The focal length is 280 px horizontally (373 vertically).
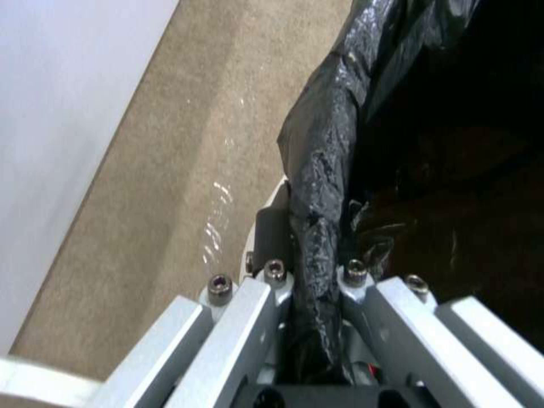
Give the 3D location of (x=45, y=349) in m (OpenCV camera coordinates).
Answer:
(-0.303, 0.147, 0.369)

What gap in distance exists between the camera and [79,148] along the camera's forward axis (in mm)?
391

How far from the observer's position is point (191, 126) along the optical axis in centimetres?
53.3

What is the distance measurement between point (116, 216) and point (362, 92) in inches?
17.48

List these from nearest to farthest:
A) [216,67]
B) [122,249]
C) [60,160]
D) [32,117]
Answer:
1. [32,117]
2. [60,160]
3. [122,249]
4. [216,67]

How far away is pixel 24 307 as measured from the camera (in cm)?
35.5

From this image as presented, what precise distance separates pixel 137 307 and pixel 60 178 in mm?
170

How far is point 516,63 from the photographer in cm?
15.2

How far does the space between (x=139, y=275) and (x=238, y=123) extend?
280 millimetres

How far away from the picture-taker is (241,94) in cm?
58.5

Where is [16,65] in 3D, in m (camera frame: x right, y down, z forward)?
(-0.247, -0.101, 0.267)

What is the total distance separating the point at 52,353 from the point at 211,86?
0.426 metres

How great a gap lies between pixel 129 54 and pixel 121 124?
9.4 cm

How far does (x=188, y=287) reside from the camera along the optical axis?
43.5 cm

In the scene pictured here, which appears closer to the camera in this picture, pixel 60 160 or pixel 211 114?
pixel 60 160

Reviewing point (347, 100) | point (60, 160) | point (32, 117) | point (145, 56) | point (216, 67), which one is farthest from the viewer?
point (216, 67)

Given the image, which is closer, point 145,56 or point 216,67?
point 145,56

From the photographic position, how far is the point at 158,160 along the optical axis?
49.4 cm

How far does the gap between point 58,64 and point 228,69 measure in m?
0.335

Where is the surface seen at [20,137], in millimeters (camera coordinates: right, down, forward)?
(-264, -52, 290)

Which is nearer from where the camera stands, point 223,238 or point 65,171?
point 65,171

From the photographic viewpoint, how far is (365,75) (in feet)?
0.370

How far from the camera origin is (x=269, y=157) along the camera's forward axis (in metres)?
0.548
